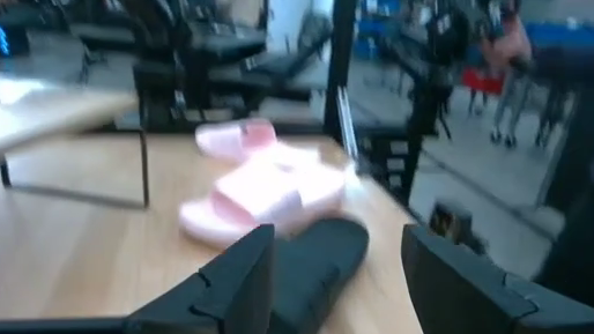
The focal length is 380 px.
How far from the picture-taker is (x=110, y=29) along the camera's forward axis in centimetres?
109.1

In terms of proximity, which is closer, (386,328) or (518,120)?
(386,328)

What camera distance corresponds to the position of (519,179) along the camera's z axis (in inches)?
130.29

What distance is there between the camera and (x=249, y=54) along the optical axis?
1.25 m

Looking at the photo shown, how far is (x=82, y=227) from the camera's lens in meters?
0.45

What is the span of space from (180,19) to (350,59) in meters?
0.35

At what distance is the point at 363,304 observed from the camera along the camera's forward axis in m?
0.36

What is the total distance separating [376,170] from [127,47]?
83.0cm

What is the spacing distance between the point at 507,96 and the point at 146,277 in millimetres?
4886

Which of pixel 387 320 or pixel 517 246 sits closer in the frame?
pixel 387 320

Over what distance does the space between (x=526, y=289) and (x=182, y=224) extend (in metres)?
0.41

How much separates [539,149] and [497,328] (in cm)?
473.0

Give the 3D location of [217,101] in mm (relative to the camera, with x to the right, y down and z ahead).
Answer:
(-227, -189, 1090)

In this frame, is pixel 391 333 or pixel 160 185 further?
pixel 160 185

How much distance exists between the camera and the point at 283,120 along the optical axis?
87.2cm

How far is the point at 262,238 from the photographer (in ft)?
0.31

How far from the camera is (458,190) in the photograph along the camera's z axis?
9.873ft

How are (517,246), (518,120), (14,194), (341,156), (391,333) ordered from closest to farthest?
(391,333), (14,194), (341,156), (517,246), (518,120)

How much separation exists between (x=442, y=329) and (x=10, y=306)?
1.247 ft

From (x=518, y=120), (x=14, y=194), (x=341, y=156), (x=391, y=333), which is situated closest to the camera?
(x=391, y=333)

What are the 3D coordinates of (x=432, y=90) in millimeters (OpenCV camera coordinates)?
(318, -178, 870)

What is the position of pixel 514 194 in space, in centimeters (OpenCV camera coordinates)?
(180.4, 22.9, 301.6)

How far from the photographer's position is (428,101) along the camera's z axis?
88.5 cm
